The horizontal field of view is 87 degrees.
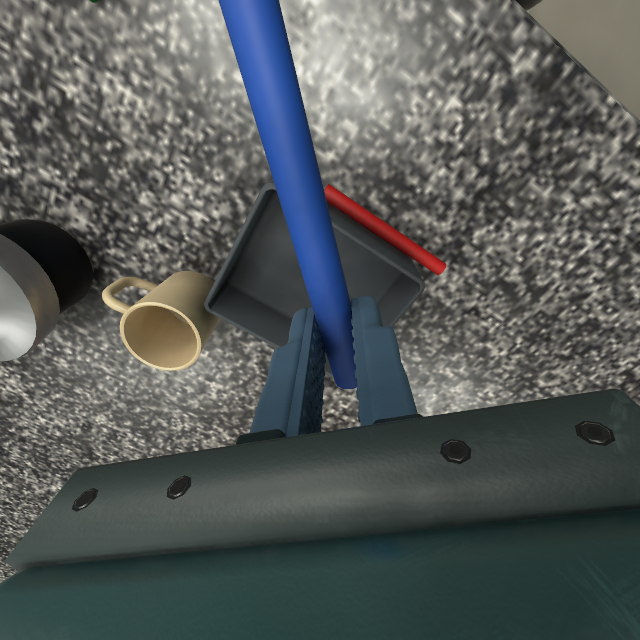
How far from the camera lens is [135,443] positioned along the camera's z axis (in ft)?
1.879

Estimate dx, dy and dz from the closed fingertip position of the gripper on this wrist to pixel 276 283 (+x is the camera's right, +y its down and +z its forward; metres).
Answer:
(-0.061, -0.045, 0.258)

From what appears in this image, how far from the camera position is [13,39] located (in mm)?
310

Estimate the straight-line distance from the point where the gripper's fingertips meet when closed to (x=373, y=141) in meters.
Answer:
0.260

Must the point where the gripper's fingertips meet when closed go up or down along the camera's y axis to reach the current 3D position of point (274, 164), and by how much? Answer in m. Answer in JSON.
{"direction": "up", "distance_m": 0.050}

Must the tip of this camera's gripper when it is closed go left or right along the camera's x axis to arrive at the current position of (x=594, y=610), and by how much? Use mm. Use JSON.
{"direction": "right", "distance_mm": 20}

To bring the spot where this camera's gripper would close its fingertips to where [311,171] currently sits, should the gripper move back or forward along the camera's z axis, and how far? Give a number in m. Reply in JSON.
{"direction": "back", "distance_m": 0.043}

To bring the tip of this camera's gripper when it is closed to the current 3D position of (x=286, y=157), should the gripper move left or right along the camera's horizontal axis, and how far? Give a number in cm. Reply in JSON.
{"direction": "left", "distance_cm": 1.9}

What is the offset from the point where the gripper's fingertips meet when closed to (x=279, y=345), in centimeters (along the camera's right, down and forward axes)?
(-5.3, 2.8, 22.0)

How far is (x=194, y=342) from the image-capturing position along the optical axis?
1.336ft

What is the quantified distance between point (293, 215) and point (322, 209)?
10mm

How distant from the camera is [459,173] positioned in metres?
0.346

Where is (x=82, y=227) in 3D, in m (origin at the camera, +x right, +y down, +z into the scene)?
(-0.278, -0.108, 0.394)

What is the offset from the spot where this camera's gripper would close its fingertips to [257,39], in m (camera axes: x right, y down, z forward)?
(-0.025, -0.076, -0.062)

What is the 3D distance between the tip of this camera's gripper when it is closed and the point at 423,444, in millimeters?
97

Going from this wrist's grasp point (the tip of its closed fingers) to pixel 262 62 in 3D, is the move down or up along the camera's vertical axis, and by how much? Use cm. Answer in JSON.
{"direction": "up", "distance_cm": 7.2}

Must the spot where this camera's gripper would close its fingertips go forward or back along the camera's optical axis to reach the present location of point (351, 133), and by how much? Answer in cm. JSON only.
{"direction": "forward", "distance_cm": 18.1}

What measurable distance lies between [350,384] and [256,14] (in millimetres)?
130

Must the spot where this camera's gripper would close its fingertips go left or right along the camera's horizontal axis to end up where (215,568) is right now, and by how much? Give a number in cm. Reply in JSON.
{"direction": "left", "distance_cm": 2.3}
